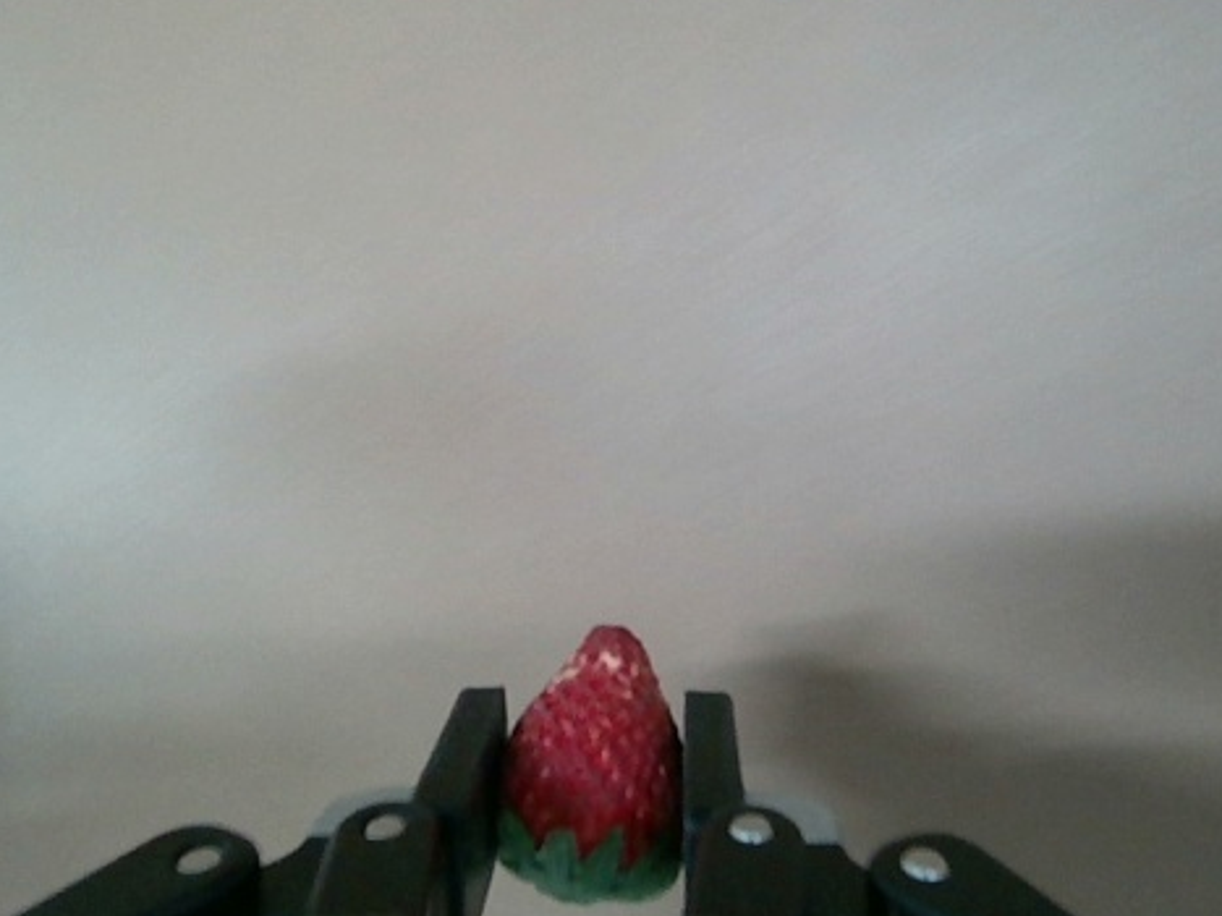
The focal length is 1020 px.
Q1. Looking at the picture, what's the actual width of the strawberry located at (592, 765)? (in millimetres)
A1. 24 millimetres

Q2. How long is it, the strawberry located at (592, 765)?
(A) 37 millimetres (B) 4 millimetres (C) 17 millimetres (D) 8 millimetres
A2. (A) 37 millimetres

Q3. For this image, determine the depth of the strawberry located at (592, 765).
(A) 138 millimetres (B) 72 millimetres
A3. (A) 138 millimetres

